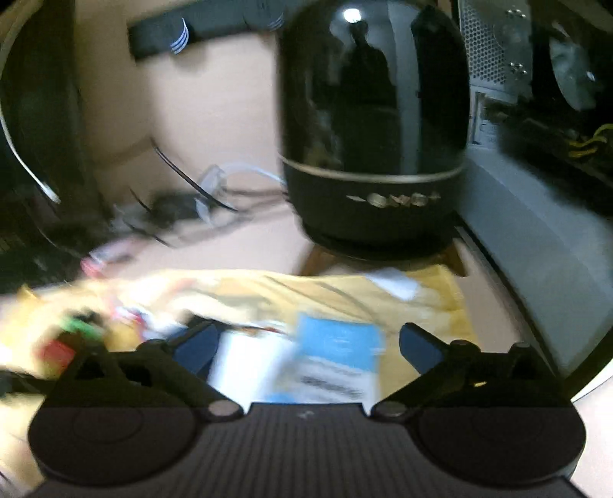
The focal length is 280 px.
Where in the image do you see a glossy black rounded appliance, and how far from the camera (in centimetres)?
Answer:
[376, 126], 20.8 centimeters
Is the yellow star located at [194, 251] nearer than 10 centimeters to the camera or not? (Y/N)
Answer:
No yellow star in this image
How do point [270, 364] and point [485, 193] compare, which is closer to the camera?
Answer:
point [270, 364]
